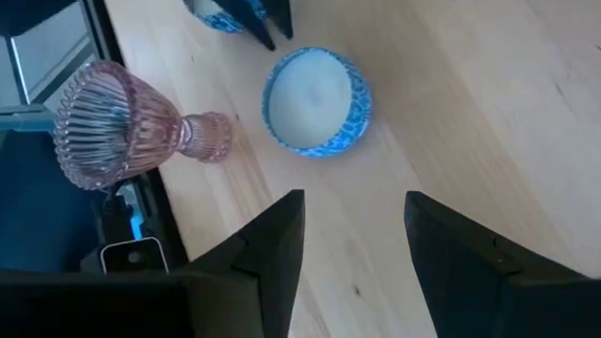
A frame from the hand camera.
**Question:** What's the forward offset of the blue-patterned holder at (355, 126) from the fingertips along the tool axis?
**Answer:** roughly 8.3 centimeters

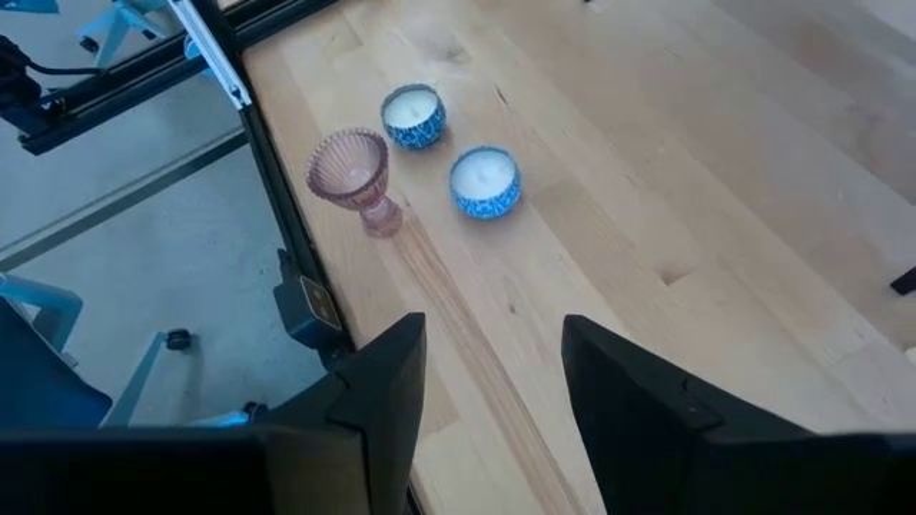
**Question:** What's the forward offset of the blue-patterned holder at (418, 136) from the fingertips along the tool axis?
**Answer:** roughly 36.1 centimeters

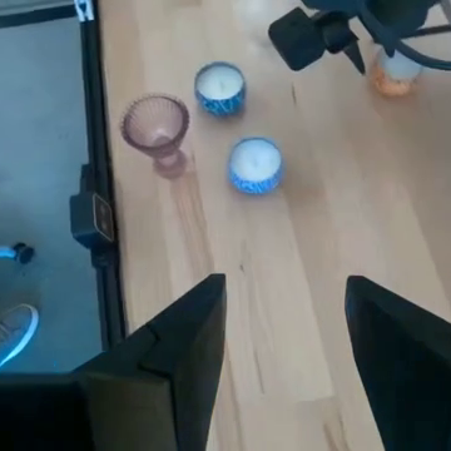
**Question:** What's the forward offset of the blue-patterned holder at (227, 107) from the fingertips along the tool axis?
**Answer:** roughly 40.7 centimeters

